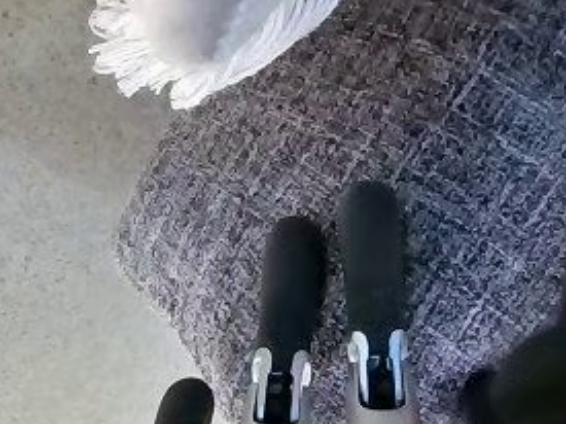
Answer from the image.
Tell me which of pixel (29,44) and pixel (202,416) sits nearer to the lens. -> Pixel (202,416).
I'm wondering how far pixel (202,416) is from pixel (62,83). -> 34.6 cm.
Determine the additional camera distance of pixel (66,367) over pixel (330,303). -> 36.3 cm.
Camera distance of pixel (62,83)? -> 43.1 cm.
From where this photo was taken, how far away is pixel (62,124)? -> 44.0 cm.
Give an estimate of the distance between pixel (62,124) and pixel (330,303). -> 34.8 cm.
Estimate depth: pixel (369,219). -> 12.9 cm.
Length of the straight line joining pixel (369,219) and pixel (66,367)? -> 43.5 cm.
